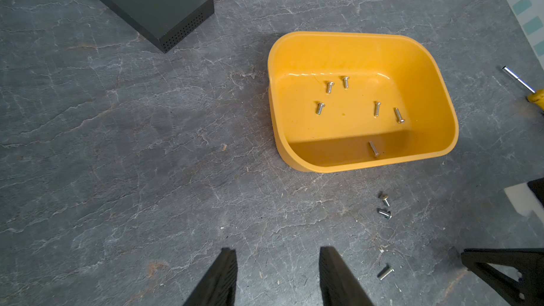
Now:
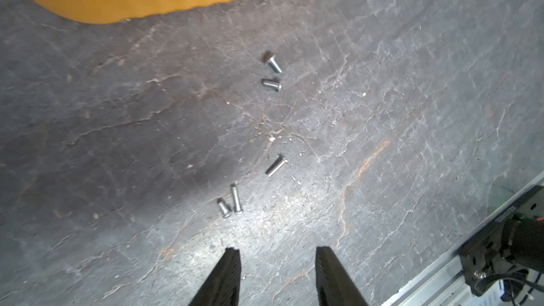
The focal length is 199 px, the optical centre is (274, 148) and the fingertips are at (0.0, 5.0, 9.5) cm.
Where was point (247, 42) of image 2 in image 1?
[369, 185]
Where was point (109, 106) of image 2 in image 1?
[296, 213]
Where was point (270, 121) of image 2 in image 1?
[381, 238]
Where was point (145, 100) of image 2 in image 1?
[314, 212]
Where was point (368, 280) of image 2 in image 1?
out of view
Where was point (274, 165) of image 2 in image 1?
[383, 271]
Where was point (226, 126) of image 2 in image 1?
[354, 236]
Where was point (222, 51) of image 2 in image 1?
[355, 189]
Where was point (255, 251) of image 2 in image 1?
out of view
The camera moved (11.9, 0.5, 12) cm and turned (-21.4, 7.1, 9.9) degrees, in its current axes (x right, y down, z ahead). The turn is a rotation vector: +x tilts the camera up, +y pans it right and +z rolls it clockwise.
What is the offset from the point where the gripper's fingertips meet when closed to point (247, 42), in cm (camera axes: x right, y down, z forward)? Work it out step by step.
Same point in image 1: (369, 185)
Lens distortion: small
Without the rotation = (369, 185) rotated by (21.4, -7.1, -9.9) degrees = (340, 96)
Parallax in x = 340 − 247 = 93 px
Pixels from centre = 340 − 274 = 66 px
Depth = (focal length × move right − pixels from centre × move ahead) / parallax = (199 × 11.9 − 66 × 12) / 93 = (2368.1 − 792) / 93 = 1576.1 / 93 = 16.9 cm
Right of the camera ≈ -2.3 cm
Down from the camera ≈ -8.4 cm
Offset = (right, down, depth) − fingertips = (-2.3, -8.4, 16.9) − (0.0, 5.0, 9.5) = (-2.3, -13.4, 7.4) cm
Would the fingertips close on that exact spot? no
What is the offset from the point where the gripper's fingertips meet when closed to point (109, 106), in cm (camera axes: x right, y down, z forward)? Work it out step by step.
Same point in image 1: (296, 213)
Lens distortion: small
Without the rotation = (296, 213) rotated by (21.4, -7.1, -9.9) degrees = (275, 134)
Parallax in x = 275 − 109 = 166 px
Pixels from centre = 275 − 274 = 1 px
Depth = (focal length × move right − pixels from centre × move ahead) / parallax = (199 × 11.9 − 1 × 12) / 166 = (2368.1 − 12) / 166 = 2356.1 / 166 = 14.2 cm
Right of the camera ≈ -11.8 cm
Down from the camera ≈ -2.8 cm
Offset = (right, down, depth) − fingertips = (-11.8, -2.8, 14.2) − (0.0, 5.0, 9.5) = (-11.8, -7.8, 4.7) cm
Would the fingertips close on that exact spot? no
